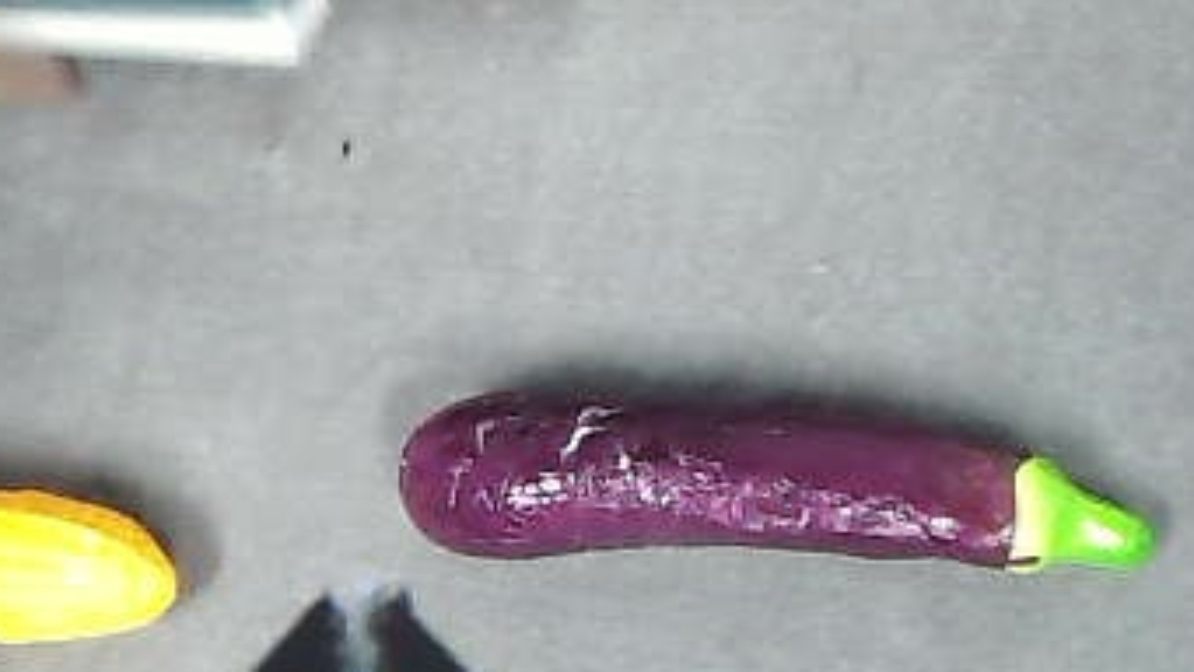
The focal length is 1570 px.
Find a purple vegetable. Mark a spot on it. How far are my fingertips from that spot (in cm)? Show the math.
Where the fingertips would meet: at (369, 632), depth ~ 13.4 cm
Purple vegetable: at (509, 474), depth ~ 37.8 cm
Forward = object depth - fingertip depth = 37.8 - 13.4 = 24.4 cm
Right of the fingertips ~ 3.3 cm
Down from the fingertips ~ 0.9 cm
Straight-line distance = sqrt(forward**2 + right**2 + down**2) = sqrt(24.4**2 + 3.3**2 + 0.9**2) = 24.6 cm
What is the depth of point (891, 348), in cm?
38.9
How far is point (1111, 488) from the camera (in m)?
0.364
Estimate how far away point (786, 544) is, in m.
0.366
